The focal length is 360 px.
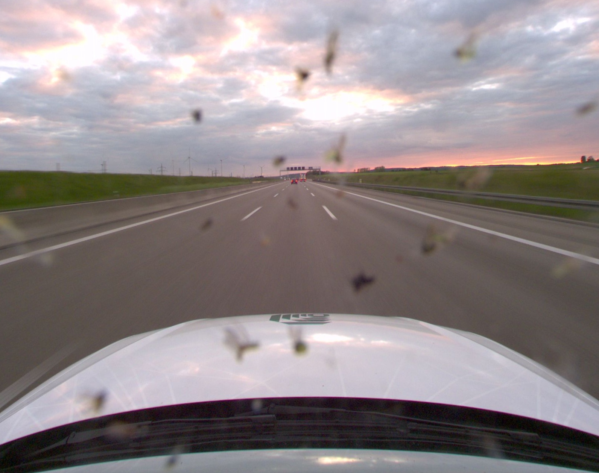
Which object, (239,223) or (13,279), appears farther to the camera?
(239,223)

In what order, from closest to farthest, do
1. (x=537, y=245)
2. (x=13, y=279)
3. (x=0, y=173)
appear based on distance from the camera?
(x=13, y=279) → (x=537, y=245) → (x=0, y=173)

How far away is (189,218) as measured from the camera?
14.4 m

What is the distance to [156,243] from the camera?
8808mm

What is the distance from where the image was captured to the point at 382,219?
42.4ft

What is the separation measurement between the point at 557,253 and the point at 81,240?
429 inches

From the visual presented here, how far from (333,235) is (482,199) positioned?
12429mm

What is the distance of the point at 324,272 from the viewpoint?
600cm

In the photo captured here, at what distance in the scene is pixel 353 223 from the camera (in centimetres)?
1208

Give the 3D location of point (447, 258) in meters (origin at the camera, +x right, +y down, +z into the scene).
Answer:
(2.68, 0.36, 6.85)

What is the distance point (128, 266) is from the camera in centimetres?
657

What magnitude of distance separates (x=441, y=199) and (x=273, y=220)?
13.4m

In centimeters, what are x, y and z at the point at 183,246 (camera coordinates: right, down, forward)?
(-271, 19, 857)

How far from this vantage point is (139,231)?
36.4ft

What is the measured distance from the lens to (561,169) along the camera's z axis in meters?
17.6

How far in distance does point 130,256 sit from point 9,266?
202cm

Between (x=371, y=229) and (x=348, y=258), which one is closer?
(x=348, y=258)

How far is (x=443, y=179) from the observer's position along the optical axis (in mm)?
30106

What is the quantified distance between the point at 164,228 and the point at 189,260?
5.13 meters

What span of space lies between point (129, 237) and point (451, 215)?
11.0 metres

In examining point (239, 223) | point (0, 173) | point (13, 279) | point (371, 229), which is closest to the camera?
point (13, 279)

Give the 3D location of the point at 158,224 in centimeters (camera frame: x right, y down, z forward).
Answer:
(-488, -44, 1269)
